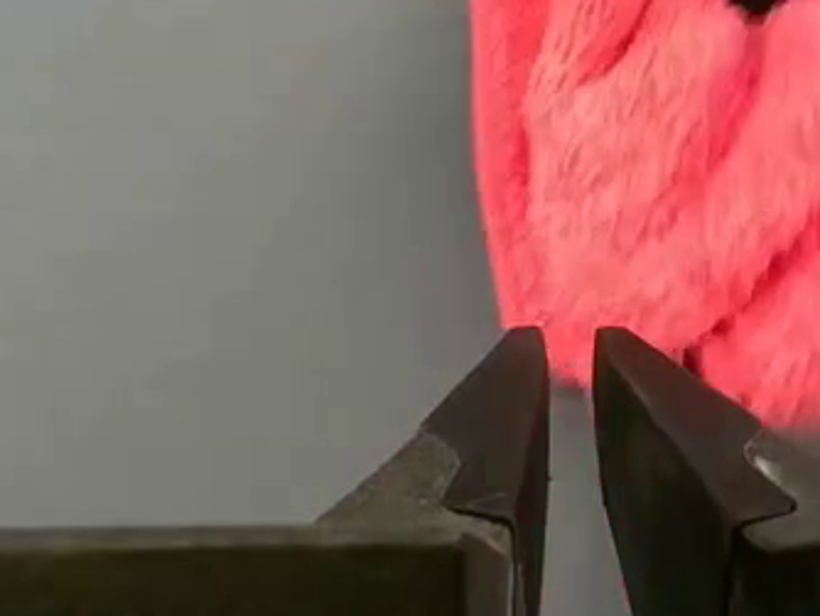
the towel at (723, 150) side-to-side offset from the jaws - 2.8 centimetres to the right
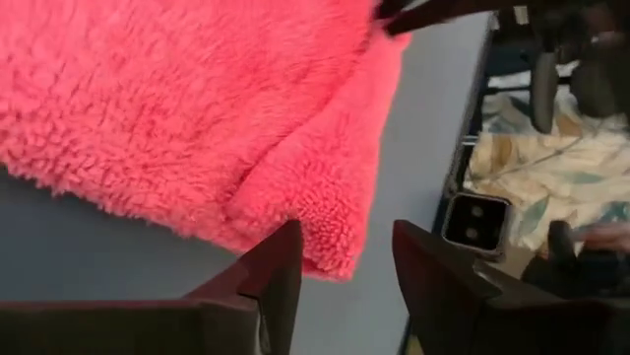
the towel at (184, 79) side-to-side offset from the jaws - 5.5 centimetres to the left
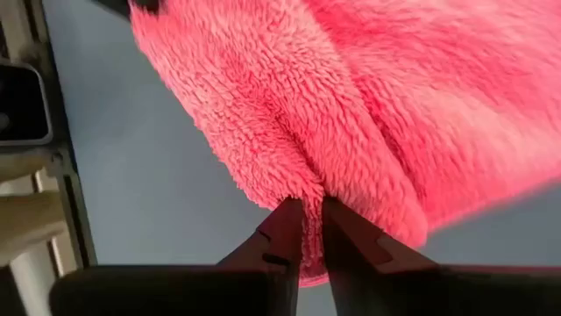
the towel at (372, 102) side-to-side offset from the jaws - 2.2 centimetres to the right
